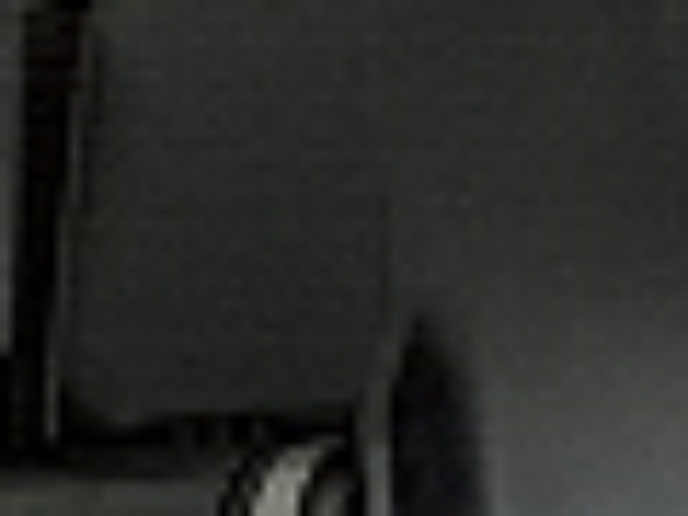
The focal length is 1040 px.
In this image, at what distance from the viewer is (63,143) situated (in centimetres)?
55.0

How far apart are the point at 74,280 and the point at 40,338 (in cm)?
3.4

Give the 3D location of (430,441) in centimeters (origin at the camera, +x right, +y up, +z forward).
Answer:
(3.5, -7.3, 41.3)

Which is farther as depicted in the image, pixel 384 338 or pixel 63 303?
pixel 63 303

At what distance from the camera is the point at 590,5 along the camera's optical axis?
0.421m

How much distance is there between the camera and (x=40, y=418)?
518 mm

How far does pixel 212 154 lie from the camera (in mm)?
526

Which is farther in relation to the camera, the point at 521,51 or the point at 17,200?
the point at 17,200

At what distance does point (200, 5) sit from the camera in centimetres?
55.4

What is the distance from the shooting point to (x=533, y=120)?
422mm

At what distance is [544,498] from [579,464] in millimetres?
19

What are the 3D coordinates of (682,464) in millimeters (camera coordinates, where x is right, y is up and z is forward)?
(129, -79, 390)

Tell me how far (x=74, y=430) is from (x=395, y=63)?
0.239 meters

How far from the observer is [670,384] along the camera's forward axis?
1.296ft

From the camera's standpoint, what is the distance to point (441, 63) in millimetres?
438

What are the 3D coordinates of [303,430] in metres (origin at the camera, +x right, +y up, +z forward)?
(-0.017, -0.076, 0.463)

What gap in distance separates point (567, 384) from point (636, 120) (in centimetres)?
11.0

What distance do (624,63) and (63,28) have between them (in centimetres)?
30.7

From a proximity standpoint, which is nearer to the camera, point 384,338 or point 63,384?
point 384,338

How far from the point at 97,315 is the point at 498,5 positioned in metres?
0.251

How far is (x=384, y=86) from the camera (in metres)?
0.445
